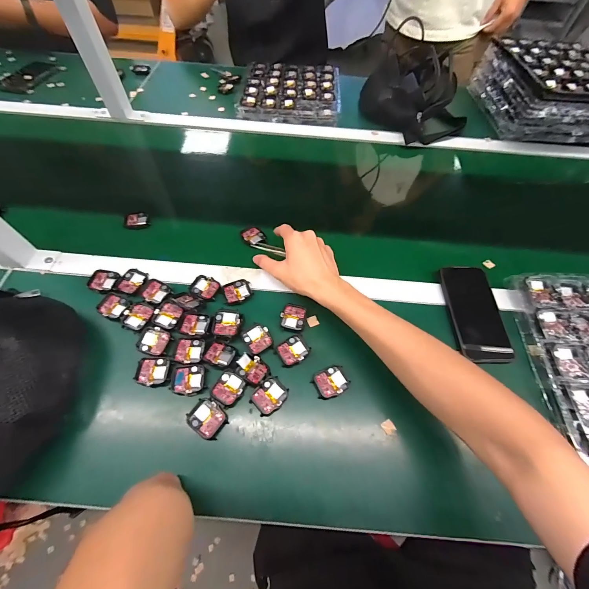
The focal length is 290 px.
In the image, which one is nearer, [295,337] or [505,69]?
[295,337]

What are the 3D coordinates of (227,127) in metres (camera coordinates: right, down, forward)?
(-0.165, -0.415, 0.712)

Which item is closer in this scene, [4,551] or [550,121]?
[550,121]

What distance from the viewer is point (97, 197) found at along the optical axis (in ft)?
3.19

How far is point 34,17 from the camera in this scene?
0.79 meters

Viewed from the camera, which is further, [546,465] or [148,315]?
[148,315]

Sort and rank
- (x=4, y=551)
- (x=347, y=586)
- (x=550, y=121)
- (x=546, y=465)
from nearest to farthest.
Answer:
(x=546, y=465), (x=347, y=586), (x=550, y=121), (x=4, y=551)

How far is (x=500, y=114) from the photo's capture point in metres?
0.71

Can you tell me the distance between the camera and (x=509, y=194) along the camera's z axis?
95.8cm

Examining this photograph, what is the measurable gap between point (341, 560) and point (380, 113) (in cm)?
88.9

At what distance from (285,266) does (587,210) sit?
1026 mm

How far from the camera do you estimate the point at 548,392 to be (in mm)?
384

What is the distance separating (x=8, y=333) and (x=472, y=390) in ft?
1.74

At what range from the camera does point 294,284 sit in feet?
1.39

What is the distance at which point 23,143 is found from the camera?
2.563 feet

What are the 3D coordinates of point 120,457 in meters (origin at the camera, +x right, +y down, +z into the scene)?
(-0.208, 0.195, 0.344)

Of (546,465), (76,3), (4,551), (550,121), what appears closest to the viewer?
(546,465)

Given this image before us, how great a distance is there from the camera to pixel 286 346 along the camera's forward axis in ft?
1.35

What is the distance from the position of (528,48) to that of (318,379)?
0.95m

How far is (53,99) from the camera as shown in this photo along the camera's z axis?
729mm

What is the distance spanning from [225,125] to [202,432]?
2.259 ft

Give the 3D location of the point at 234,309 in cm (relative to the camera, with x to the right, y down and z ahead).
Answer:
(-9.1, 2.2, 43.5)

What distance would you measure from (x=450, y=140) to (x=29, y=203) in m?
1.14
